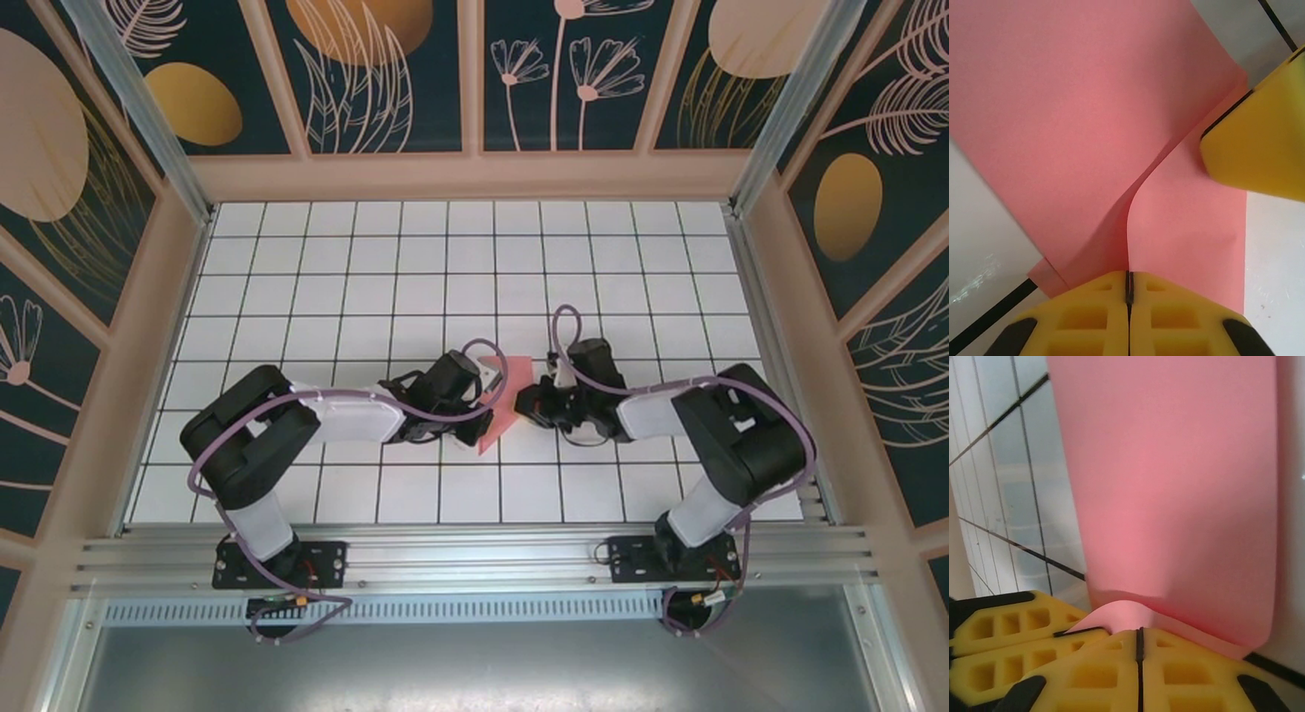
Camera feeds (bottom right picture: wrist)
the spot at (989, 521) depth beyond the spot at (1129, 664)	27.0 cm.
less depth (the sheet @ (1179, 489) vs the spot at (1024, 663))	The sheet @ (1179, 489).
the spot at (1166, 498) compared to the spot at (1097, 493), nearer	The spot at (1166, 498).
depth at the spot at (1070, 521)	15.4 cm.
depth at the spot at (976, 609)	13.3 cm.
